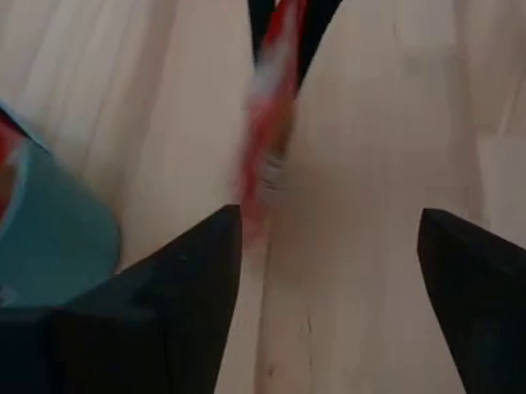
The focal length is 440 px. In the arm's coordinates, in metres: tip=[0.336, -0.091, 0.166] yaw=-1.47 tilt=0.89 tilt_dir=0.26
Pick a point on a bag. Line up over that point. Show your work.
Bag: at (274, 82)
Where the gripper would land: (372, 333)
Error right in the picture: about -0.023 m
Error up in the picture: about 0.066 m
Picture right, in the arm's axes = (cos(yaw), sin(yaw)) = (cos(-1.47), sin(-1.47)) = (0.101, -0.995)
Picture up, in the arm's axes = (-sin(yaw), cos(yaw)) = (0.995, 0.101)
Move = error right * picture right + error up * picture up = -0.023 * (0.101, -0.995) + 0.066 * (0.995, 0.101) = (0.063, 0.030) m
Goal = tip + move = (0.336, -0.091) + (0.063, 0.030) = (0.399, -0.061) m
Length of the move = sqrt(0.063^2 + 0.030^2) = 0.070 m
Lined up before the move (within 0.02 m)? 0.070 >= 0.02, so no
